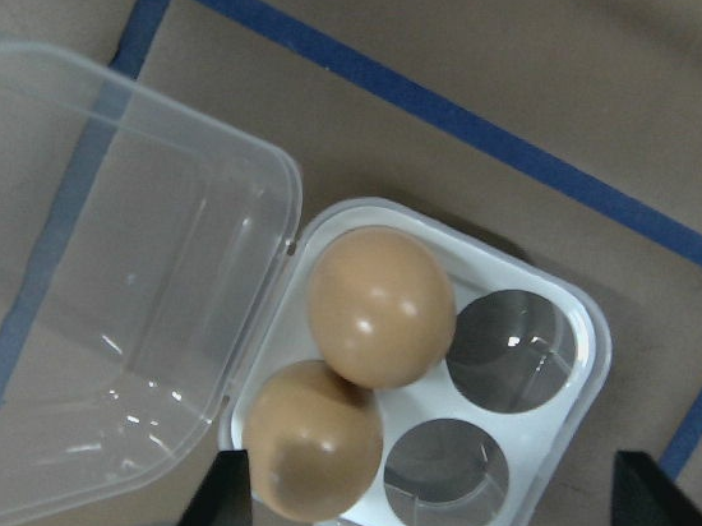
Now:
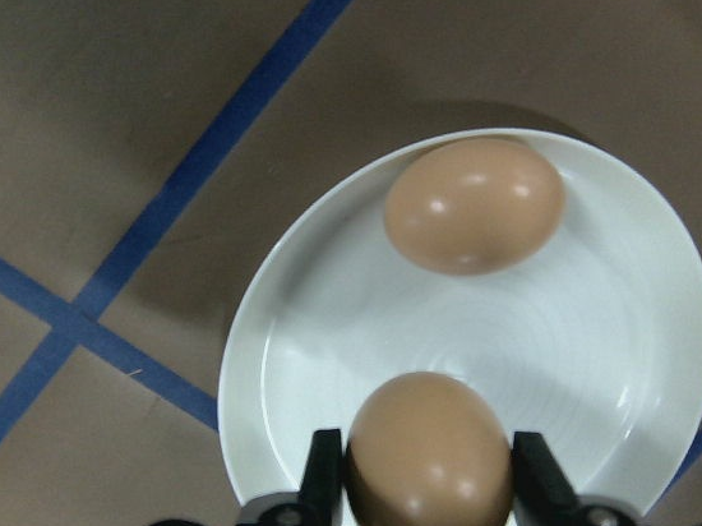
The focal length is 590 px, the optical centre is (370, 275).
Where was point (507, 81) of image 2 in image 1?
out of view
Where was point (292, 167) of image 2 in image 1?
out of view
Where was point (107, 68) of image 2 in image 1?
out of view
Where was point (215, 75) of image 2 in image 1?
out of view
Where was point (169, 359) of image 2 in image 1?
out of view
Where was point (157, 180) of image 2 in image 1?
out of view
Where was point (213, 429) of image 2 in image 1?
out of view
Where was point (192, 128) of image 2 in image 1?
out of view
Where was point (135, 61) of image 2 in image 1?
out of view
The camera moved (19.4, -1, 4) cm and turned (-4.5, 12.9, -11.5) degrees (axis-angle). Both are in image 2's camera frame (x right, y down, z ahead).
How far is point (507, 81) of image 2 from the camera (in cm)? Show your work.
In image 1: out of view, so can't triangulate
Estimated depth ≈ 20.7 cm
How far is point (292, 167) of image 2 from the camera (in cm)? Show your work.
In image 1: out of view, so can't triangulate
Estimated depth ≈ 20.0 cm
